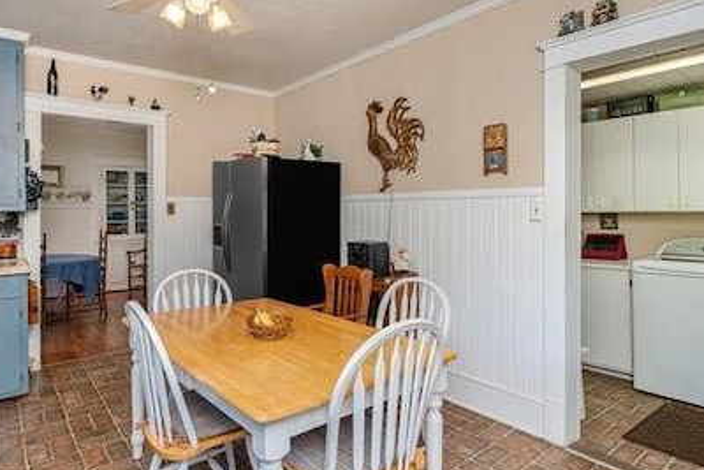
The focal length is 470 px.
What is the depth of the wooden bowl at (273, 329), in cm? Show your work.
Opposite edges: (247, 326), (291, 326)
Actual size ≈ 18.5 cm
Size in pixels = 291 − 247 = 44 px
Distance from the camera = focal length × actual size / size in pixels = 470 × 18.5 / 44 = 197.6 cm
